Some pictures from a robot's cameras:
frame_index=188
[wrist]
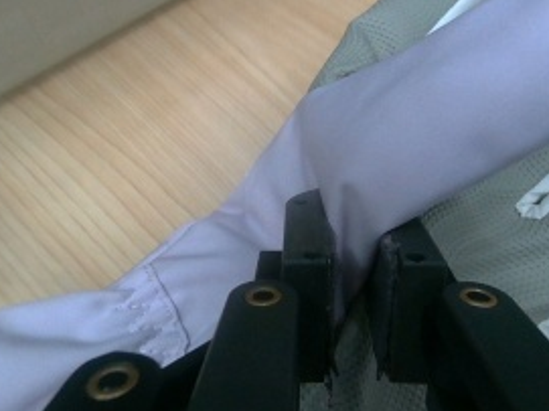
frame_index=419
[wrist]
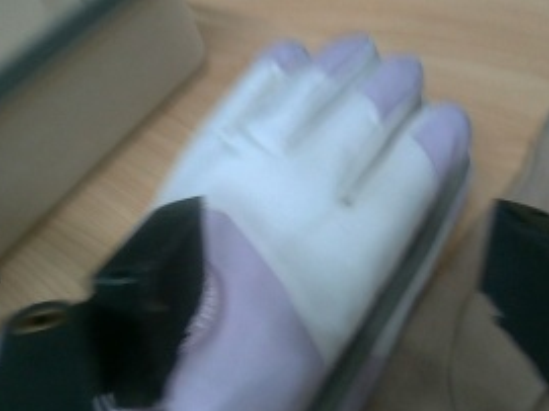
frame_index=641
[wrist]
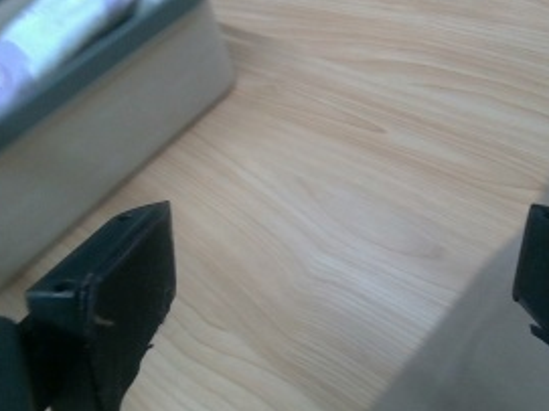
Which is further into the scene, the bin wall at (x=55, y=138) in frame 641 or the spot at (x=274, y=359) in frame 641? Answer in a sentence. The bin wall at (x=55, y=138) in frame 641, it's more distant.
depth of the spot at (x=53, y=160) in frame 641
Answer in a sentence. That's 10.4 in.
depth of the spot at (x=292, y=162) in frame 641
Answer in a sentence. That's 11.1 in.
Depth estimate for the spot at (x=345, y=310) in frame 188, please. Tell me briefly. 3.8 in, roughly.
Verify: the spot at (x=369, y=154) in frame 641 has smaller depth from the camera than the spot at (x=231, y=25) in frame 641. Yes.
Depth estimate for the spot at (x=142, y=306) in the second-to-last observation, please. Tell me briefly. Roughly 2.7 in.
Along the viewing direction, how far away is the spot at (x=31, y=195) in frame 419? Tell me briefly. About 10.7 in.
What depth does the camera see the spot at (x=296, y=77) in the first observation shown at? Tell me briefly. Approximately 9.7 in.
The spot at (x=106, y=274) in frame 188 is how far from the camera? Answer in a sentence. It's roughly 7.6 in from the lens.
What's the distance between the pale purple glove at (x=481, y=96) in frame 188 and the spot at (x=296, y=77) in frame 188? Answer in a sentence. That's roughly 7.1 in.
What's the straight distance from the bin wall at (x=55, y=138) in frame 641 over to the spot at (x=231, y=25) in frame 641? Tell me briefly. Close to 8.4 in.
